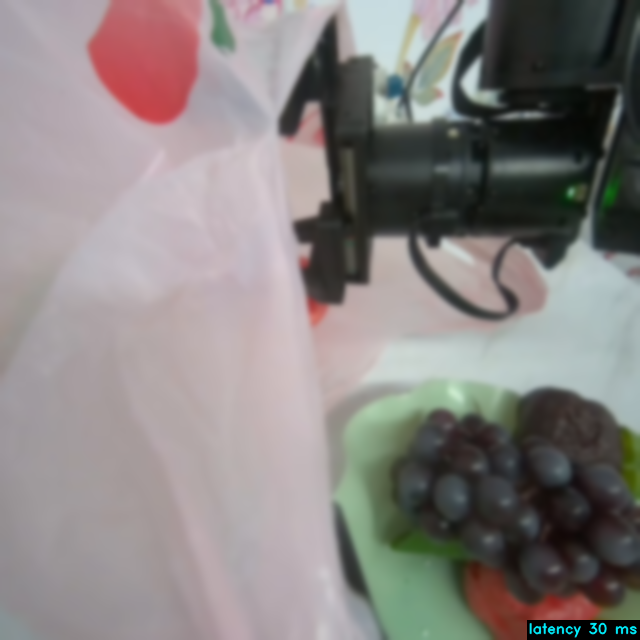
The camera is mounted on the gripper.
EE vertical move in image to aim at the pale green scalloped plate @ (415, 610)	down
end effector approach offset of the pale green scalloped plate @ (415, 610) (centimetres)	5
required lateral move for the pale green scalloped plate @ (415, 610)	right
